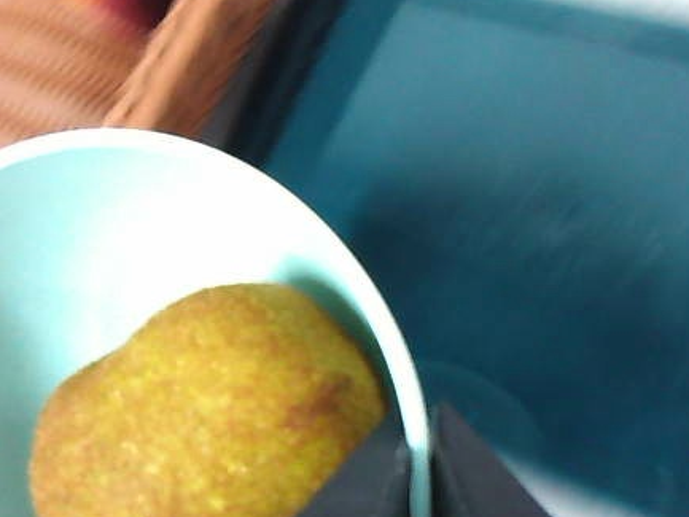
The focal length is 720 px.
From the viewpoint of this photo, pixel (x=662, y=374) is eight inches away.
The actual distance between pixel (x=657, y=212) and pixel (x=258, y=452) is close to six inches.
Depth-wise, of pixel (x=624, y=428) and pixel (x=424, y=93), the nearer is pixel (x=624, y=428).
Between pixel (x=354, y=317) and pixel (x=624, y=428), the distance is five inches.
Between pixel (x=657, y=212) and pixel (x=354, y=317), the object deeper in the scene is pixel (x=657, y=212).
